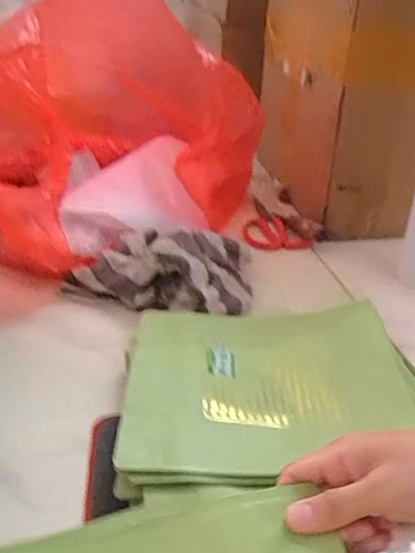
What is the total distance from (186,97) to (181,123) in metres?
0.058

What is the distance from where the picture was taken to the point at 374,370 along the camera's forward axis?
0.515 m

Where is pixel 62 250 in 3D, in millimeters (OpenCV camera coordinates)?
(-161, -26, 697)

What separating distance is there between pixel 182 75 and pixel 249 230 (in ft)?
0.885

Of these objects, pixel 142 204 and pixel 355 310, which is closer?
pixel 355 310

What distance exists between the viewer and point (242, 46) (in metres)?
1.206

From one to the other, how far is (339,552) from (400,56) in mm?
617

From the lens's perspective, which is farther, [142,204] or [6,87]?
[142,204]

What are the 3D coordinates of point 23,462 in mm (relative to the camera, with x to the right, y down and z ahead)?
(-151, 154, 483)

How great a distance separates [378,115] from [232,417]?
0.476m

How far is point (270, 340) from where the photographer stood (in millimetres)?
564

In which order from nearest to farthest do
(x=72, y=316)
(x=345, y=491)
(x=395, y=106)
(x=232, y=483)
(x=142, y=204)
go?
(x=345, y=491)
(x=232, y=483)
(x=72, y=316)
(x=395, y=106)
(x=142, y=204)

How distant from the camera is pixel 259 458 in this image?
430 mm

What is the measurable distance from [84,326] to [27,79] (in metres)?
0.261

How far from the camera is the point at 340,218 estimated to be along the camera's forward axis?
0.829 m

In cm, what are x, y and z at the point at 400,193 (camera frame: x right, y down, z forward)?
(26.9, -11.3, 82.6)

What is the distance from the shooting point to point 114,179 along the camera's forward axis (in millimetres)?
862

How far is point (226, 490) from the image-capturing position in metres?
0.404

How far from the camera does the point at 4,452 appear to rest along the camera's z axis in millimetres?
490

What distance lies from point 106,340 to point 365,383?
273 mm

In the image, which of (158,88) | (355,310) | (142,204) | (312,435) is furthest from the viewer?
(158,88)

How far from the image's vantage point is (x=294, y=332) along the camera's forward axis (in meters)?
0.570

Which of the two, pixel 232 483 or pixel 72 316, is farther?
pixel 72 316
